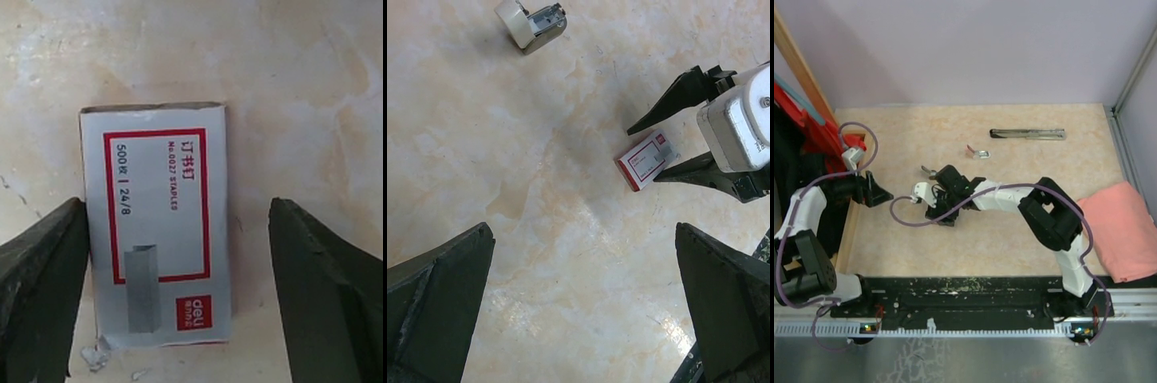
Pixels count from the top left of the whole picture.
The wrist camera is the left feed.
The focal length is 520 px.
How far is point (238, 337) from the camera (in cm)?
16.1
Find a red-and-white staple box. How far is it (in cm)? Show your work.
Pixel: (160, 221)
Edge pixels: (151, 106), (157, 345)
Size in the image = √((157 - 151)² + (345 - 106)²) = 239 px
Real size ≈ 6.8 cm
Depth = focal length × real size / size in the image = 520 × 6.8 / 239 = 14.8 cm
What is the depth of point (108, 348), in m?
0.147
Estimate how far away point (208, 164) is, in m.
0.139
